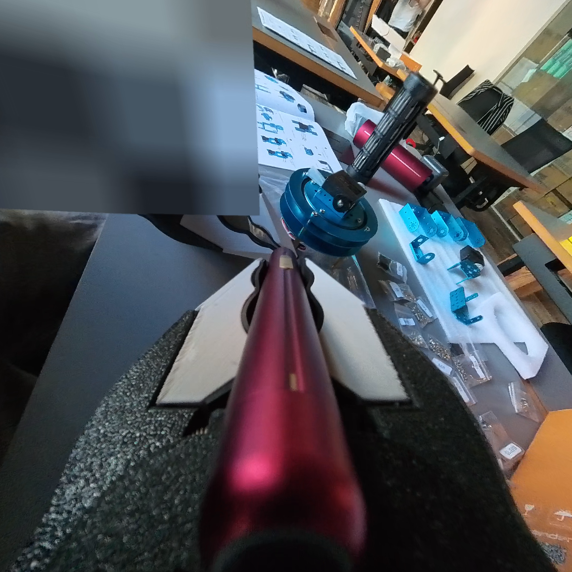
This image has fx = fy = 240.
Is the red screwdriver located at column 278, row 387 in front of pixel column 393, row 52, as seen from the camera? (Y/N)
Y
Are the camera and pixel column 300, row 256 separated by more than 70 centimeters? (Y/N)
N
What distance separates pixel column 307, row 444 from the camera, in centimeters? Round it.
4 centimeters
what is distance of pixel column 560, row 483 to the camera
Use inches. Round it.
9 inches
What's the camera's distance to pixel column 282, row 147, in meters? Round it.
0.46 meters
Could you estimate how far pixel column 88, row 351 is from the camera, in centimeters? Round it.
18 centimeters
